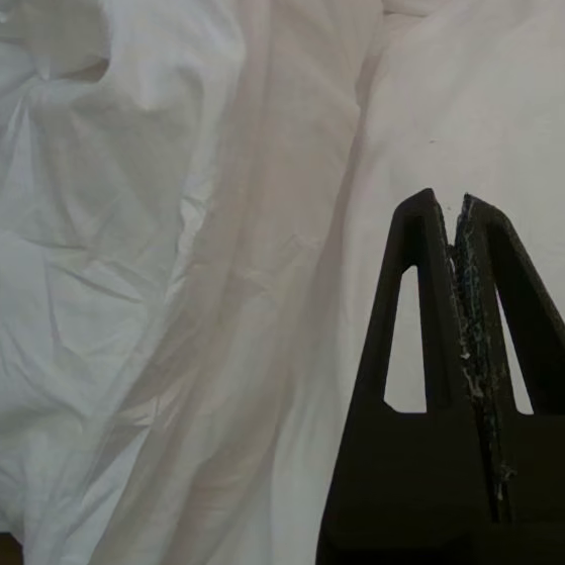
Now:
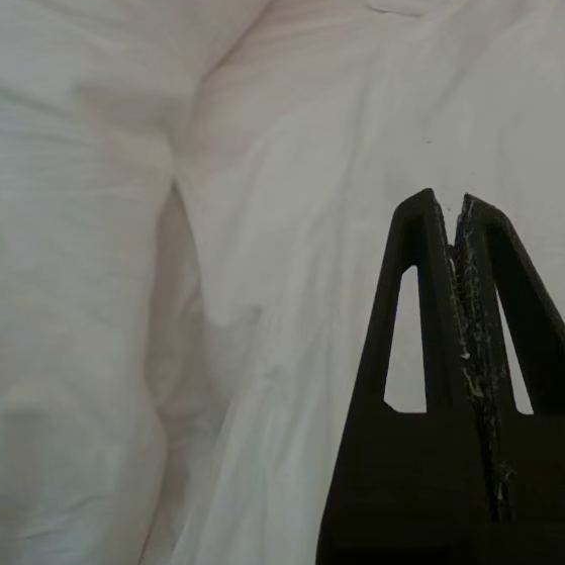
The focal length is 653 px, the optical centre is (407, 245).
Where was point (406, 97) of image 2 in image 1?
[411, 96]
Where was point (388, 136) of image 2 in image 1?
[393, 135]
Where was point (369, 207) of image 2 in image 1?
[373, 205]
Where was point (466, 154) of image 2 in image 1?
[471, 153]
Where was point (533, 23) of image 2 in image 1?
[538, 23]
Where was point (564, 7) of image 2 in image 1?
out of view
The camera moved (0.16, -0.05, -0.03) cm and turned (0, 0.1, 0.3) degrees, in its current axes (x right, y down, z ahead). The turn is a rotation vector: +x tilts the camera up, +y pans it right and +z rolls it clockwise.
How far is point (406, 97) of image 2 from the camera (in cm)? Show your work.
Same point in image 1: (411, 96)
Lens distortion: small
Corrected for the turn = (411, 96) rotated by (0, -0.1, -0.3) degrees = (409, 96)
Disparity in x = 409 - 406 = 3 px, too small to triangulate
Depth by eye ≈ 41.8 cm
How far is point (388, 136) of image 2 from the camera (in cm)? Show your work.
Same point in image 1: (393, 135)
Lens distortion: small
Corrected for the turn = (393, 135) rotated by (0, -0.1, -0.3) degrees = (391, 135)
Disparity in x = 391 - 388 = 3 px, too small to triangulate
Depth by eye ≈ 39.2 cm
